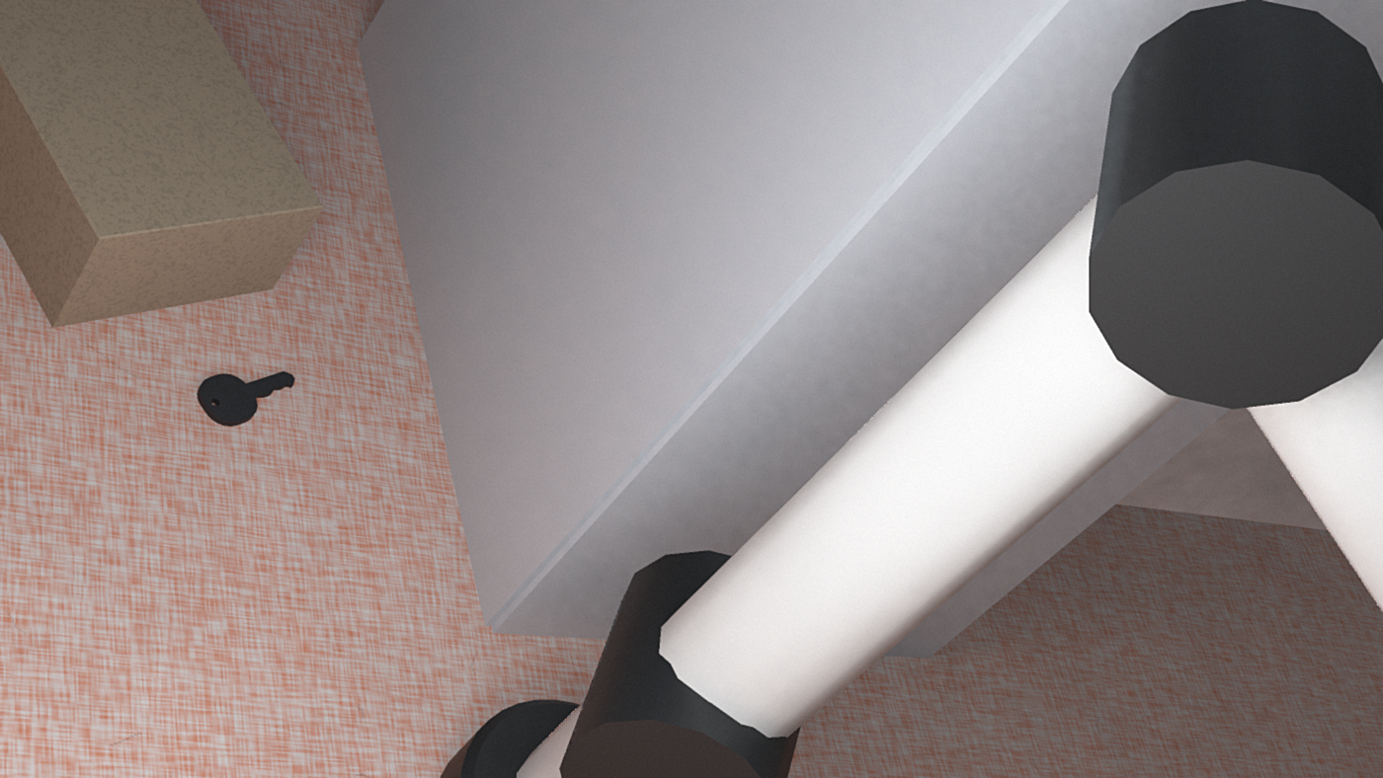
Is it more than 20 inches from the camera to the surface at 218,334? Answer yes or no.
Answer:
yes
Which one is farther, camera-wise: the surface at 43,143 or the surface at 944,353?
Answer:
The surface at 43,143 lies farther out.
Estimate, in the real 3D scene, the distance from the key @ 237,396 to the surface at 362,340.
Answer:
Just about 3.4 inches.
Guess how far the key @ 237,396 is from the lens.
Answer:
It's 35.5 inches away.
I need to know if the surface at 362,340 is closer than 19 inches to the camera. Answer yes or no.
Answer:
no
i need the depth for the surface at 374,585
Answer:
Around 34.8 inches.
The surface at 374,585 is how far from the surface at 944,353?
Answer:
roughly 13.8 inches
What is the distance between the camera and the surface at 527,711?
Answer:
About 33.2 inches.
